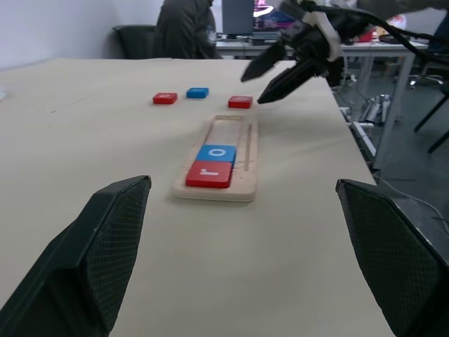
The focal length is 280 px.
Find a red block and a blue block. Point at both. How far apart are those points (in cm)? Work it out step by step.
Red block: pixel (212, 175), depth ≈ 21.9 cm
Blue block: pixel (209, 152), depth ≈ 25.0 cm
Offset across the image ≈ 2.0 cm
Depth offset = 25.0 − 21.9 = 3.1 cm
Total distance = √(offset across the image² + depth offset²) = √(2.0² + 3.1²) = 3.7 cm
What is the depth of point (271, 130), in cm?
31.9
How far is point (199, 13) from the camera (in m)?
1.019
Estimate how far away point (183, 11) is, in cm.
96.3
